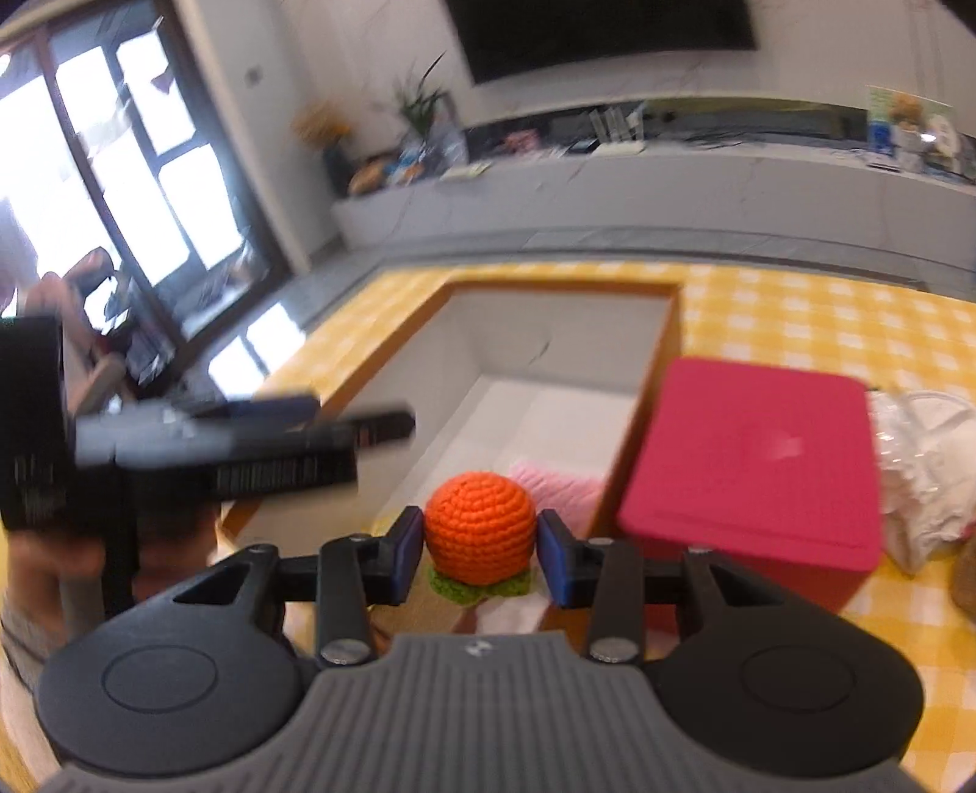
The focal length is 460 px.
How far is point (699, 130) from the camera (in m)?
1.39
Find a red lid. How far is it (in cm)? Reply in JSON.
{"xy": [757, 461], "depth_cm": 17.2}
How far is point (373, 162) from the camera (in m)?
2.16
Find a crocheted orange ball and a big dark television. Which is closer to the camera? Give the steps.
Crocheted orange ball: at (479, 518), depth ≈ 12.7 cm
Big dark television: at (506, 36), depth ≈ 136.9 cm
Compare the depths: 12.7 < 136.9
Answer: crocheted orange ball
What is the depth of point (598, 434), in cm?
36.4
